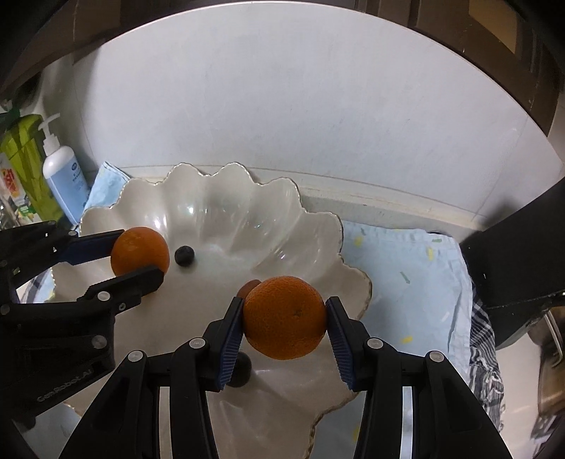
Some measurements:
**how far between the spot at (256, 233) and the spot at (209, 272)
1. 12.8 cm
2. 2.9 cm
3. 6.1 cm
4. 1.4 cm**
3. 6.1 cm

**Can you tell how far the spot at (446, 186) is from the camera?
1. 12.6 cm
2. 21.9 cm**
2. 21.9 cm

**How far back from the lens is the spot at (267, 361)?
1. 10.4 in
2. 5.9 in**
2. 5.9 in

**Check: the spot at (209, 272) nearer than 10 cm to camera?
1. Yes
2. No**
2. No

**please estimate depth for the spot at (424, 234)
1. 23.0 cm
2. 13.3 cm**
1. 23.0 cm

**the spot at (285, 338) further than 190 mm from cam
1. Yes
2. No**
2. No

